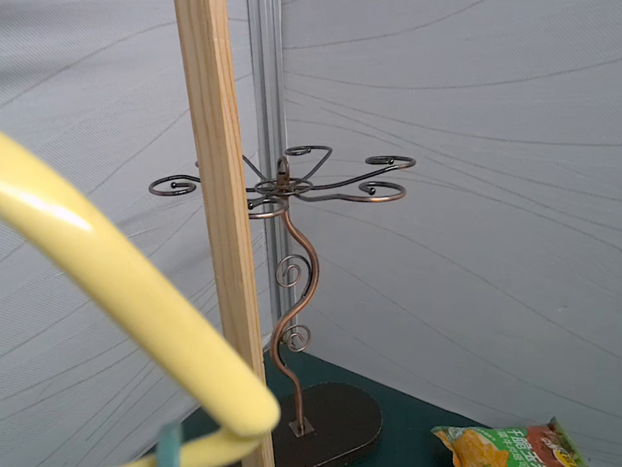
1. Which is farther away in this picture, the spot at pixel column 308, row 42 or the spot at pixel column 602, row 195?
spot at pixel column 308, row 42
2. Which is farther away in this picture, the spot at pixel column 412, row 443 or the spot at pixel column 42, row 120?
spot at pixel column 412, row 443
3. Which is farther away in this picture, the spot at pixel column 379, row 333 or the spot at pixel column 617, row 462?
spot at pixel column 379, row 333
4. Length of the straight line joining the spot at pixel column 379, row 333 and the spot at pixel column 308, row 42? (Unit: centimeters)
40.3
